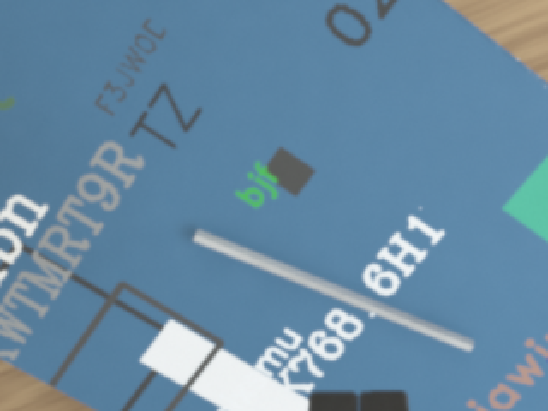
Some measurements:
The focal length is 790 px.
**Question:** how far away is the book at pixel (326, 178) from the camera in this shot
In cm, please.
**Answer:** 17.5 centimeters

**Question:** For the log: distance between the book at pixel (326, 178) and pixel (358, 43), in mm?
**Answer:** 30 millimeters

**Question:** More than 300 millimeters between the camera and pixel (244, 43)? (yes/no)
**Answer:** no

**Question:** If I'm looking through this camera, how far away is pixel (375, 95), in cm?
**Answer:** 16.7 centimeters

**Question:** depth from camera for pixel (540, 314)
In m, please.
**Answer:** 0.183 meters

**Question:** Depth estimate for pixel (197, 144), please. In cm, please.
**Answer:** 17.5 centimeters

